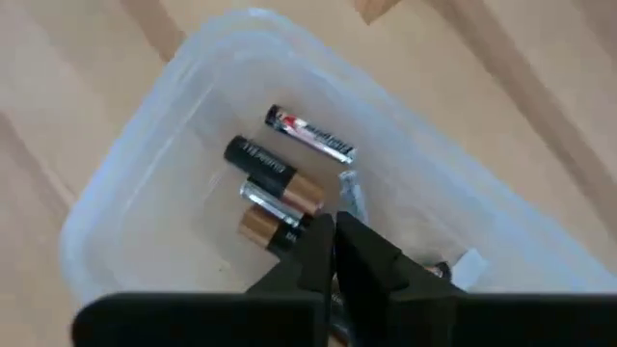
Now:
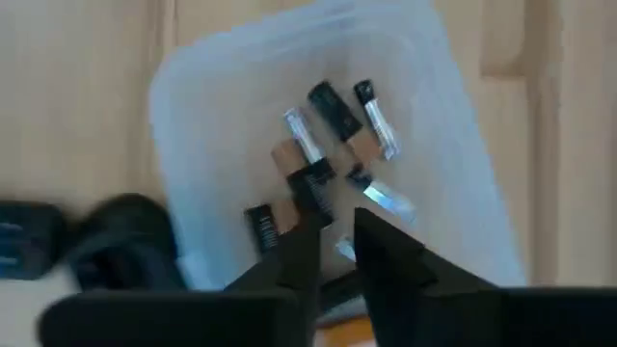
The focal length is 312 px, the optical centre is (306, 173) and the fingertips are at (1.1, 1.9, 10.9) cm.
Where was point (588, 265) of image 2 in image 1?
out of view
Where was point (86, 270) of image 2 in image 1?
out of view
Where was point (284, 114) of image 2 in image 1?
[241, 190]
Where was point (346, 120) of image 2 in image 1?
[276, 167]
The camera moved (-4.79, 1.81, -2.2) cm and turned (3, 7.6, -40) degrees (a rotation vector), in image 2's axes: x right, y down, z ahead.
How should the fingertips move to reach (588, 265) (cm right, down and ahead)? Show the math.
Same point in image 1: out of view, so can't triangulate
Depth ≈ 17.1 cm
Right of the camera ≈ 15.7 cm
Down from the camera ≈ 5.1 cm
From the fingertips = (right, down, depth) - fingertips = (15.7, 5.1, 17.1) - (1.1, 1.9, 10.9) = (14.6, 3.2, 6.2) cm
Between the fingers? no
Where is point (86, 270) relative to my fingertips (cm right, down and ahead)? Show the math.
Same point in image 1: out of view, so can't triangulate
Depth ≈ 15.6 cm
Right of the camera = (x - centre x) × depth / focal length = (86 - 306) × 15.6 / 312 = -11.0 cm
Down from the camera = (y - centre y) × depth / focal length = (270 - 173) × 15.6 / 312 = 4.9 cm
From the fingertips = (right, down, depth) - fingertips = (-11.0, 4.9, 15.6) - (1.1, 1.9, 10.9) = (-12.1, 3.0, 4.7) cm
Between the fingers? no
